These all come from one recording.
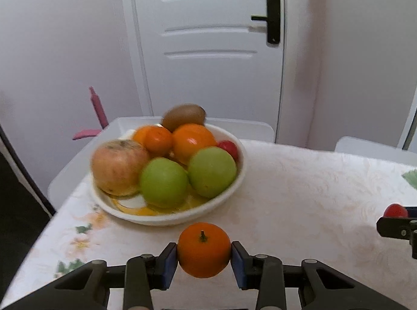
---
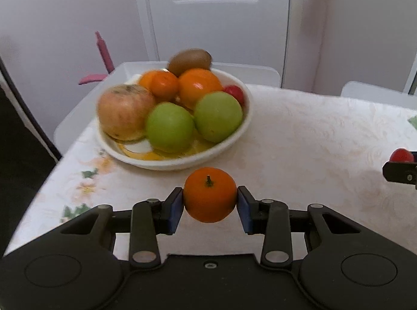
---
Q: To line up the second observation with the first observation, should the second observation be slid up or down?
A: down
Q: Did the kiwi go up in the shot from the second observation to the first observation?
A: no
